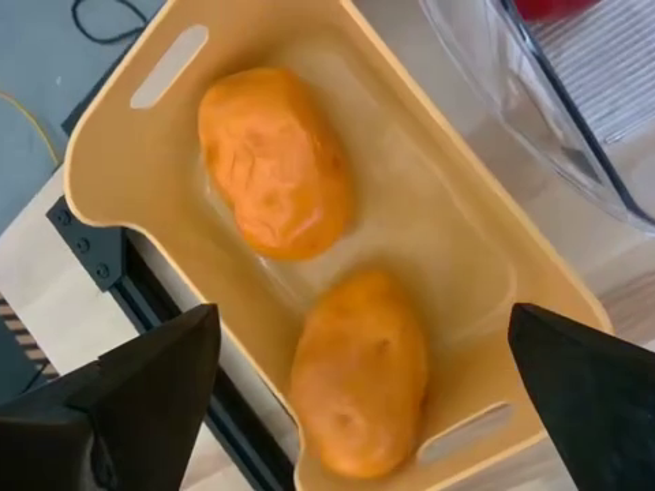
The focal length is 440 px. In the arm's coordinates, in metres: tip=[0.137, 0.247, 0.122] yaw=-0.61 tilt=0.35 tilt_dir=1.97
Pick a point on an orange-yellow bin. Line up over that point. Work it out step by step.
Orange-yellow bin: pixel (444, 225)
Spot straight below the gripper: (419, 248)
Gap right in the image: about 0.012 m
Gap up in the image: about 0.012 m
Image right, in the arm's axes = (cos(yaw), sin(yaw)) = (cos(-0.61), sin(-0.61)) = (0.820, -0.573)
Image up, in the arm's axes = (-sin(yaw), cos(yaw)) = (0.573, 0.820)
Move = gap right * image right + gap up * image up = 0.012 * (0.820, -0.573) + 0.012 * (0.573, 0.820) = (0.017, 0.003) m
Target = tip + move = (0.137, 0.247) + (0.017, 0.003) = (0.154, 0.250) m
Distance to move = sqrt(0.017^2 + 0.003^2) = 0.017 m
Lined up before moving (within 0.02 m)? 0.017 < 0.02, so yes
